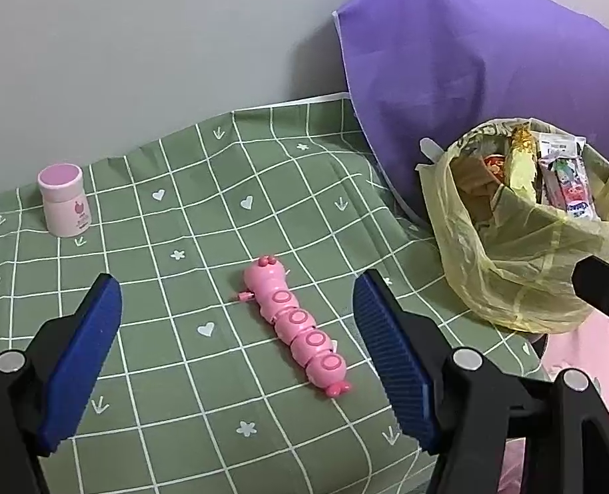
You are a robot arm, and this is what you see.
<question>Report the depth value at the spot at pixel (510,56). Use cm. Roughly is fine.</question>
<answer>49</answer>
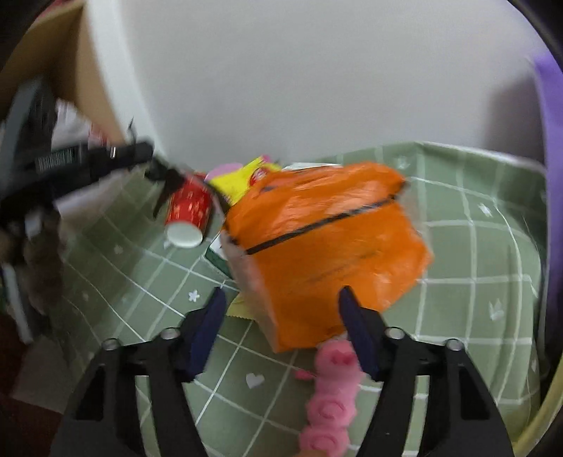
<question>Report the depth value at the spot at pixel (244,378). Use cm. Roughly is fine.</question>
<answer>16</answer>
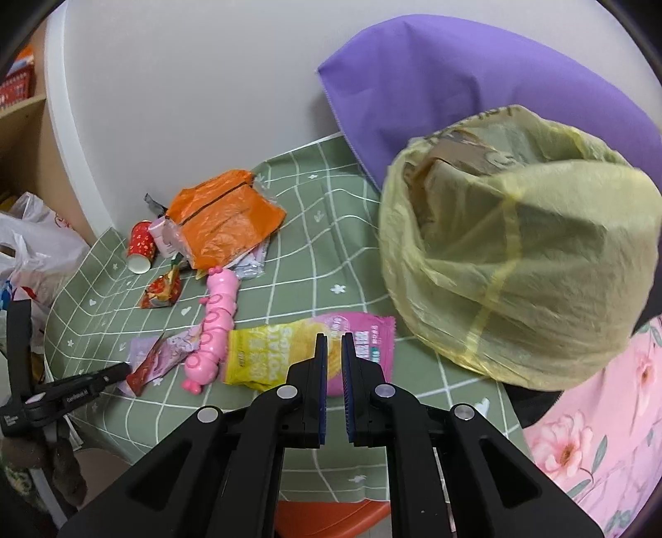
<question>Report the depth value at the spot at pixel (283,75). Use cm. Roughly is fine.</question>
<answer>30</answer>
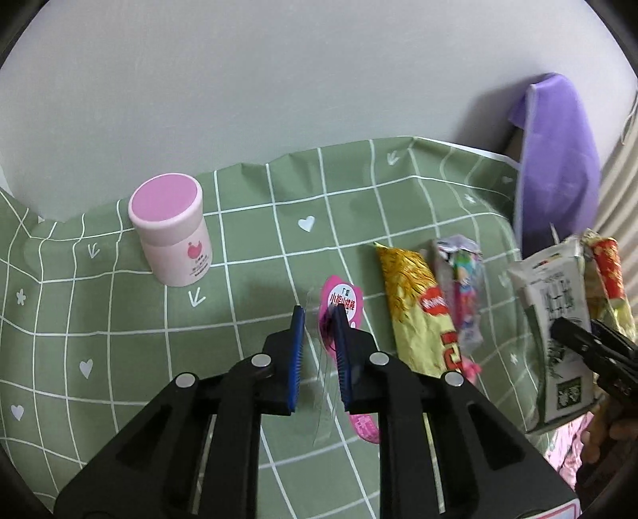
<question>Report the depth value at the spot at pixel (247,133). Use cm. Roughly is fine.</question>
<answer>17</answer>
